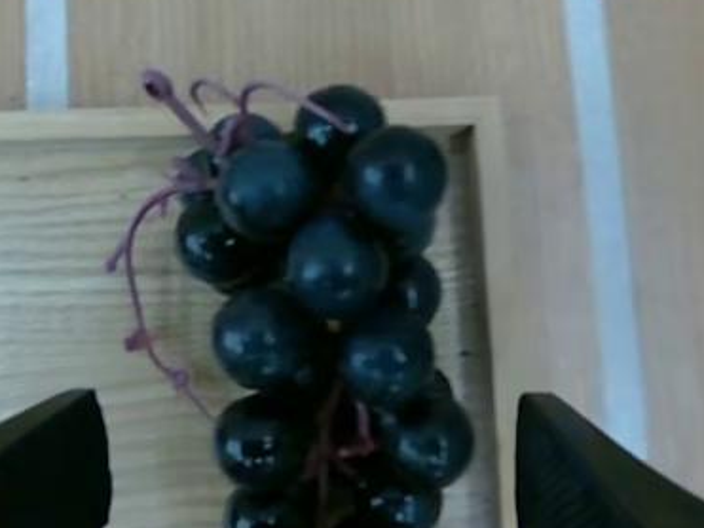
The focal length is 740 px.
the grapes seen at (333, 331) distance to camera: 0.159 m
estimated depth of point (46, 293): 0.207 m
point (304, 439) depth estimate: 0.164 m
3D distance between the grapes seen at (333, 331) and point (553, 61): 0.120 m
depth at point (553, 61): 0.222 m
